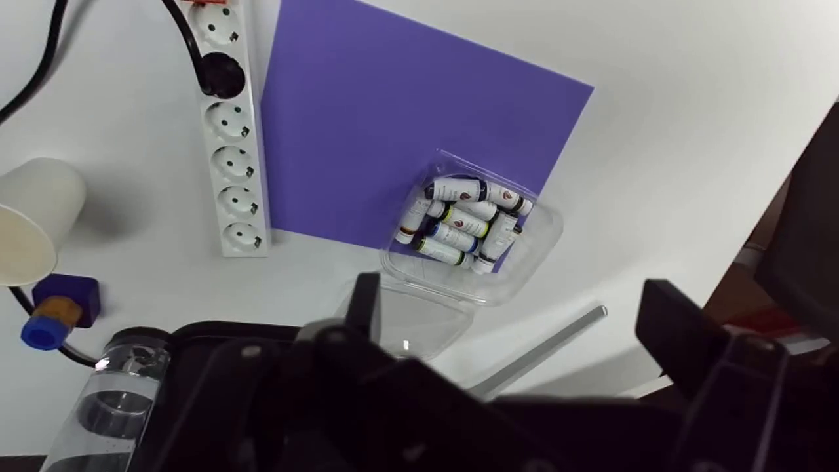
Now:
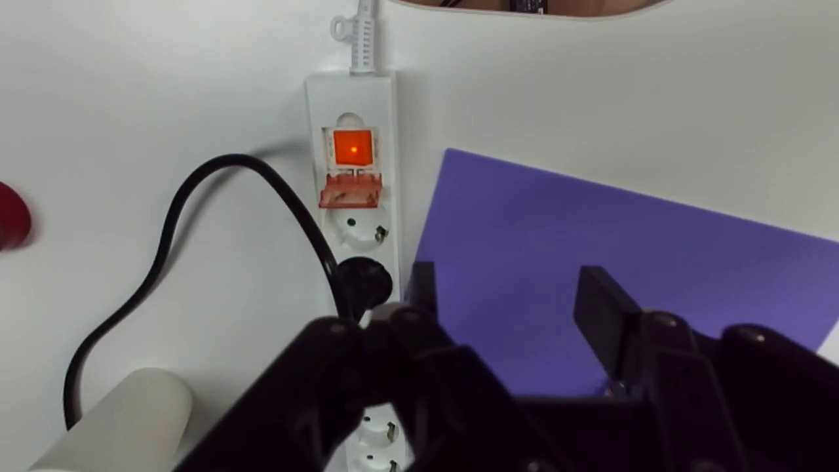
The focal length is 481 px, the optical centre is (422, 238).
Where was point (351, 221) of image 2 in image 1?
[211, 27]
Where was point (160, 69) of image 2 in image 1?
out of view
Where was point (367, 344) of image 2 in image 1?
on the gripper
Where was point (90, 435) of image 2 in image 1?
[2, 187]
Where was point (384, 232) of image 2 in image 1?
[237, 36]
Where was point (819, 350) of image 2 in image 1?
[559, 159]
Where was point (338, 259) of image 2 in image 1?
[200, 50]
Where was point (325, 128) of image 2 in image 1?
out of view
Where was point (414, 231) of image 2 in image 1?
[265, 46]
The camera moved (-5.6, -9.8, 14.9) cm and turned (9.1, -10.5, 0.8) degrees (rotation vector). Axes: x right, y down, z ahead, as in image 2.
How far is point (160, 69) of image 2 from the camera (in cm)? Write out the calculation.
Match in image 1: out of view, so can't triangulate
Depth ≈ 29.5 cm
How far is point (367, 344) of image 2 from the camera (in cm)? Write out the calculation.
Match in image 1: it moves with the camera, so can't triangulate
Depth ≈ 11.9 cm
